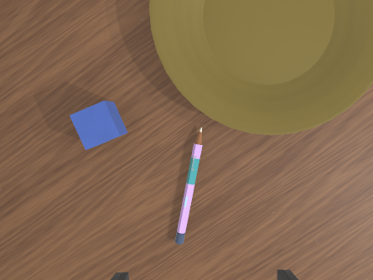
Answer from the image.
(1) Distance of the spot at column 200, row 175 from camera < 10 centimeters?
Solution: Nope
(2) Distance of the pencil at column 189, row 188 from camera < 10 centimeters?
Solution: Nope
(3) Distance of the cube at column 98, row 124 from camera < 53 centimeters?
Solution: Yep
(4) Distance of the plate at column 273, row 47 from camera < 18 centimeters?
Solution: Nope
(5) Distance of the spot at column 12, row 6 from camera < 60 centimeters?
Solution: Yep
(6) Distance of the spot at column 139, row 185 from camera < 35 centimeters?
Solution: Yep
